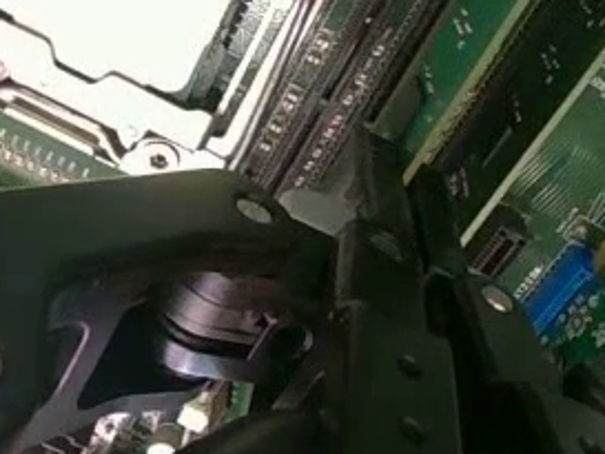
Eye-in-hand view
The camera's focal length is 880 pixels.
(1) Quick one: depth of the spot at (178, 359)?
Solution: approx. 11.1 cm
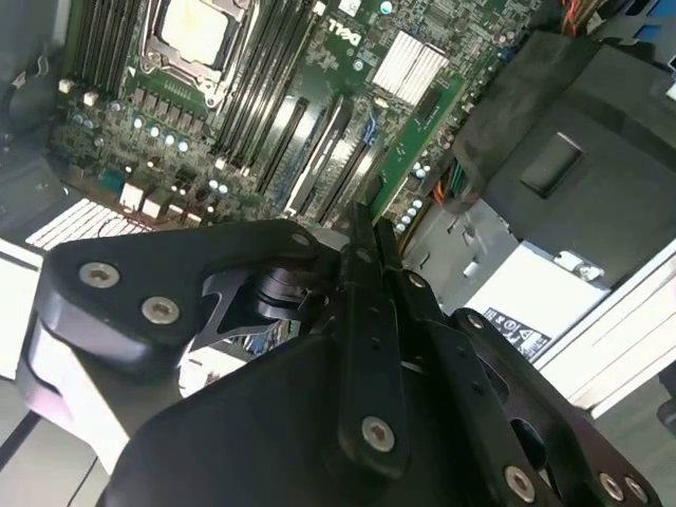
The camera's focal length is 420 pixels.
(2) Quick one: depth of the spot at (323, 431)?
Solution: approx. 6.9 cm
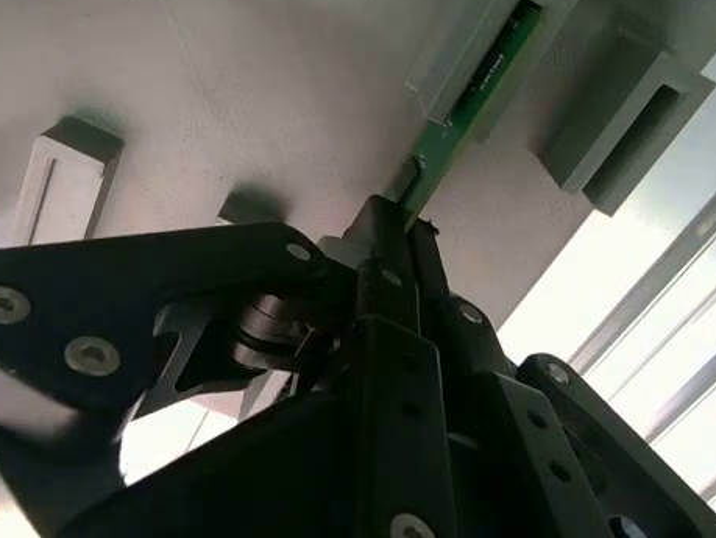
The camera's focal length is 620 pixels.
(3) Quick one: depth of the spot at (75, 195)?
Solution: approx. 15.8 cm
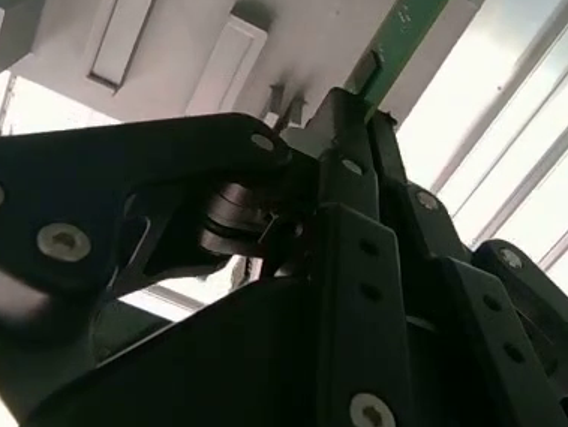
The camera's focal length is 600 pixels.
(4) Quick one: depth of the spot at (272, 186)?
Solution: approx. 11.6 cm
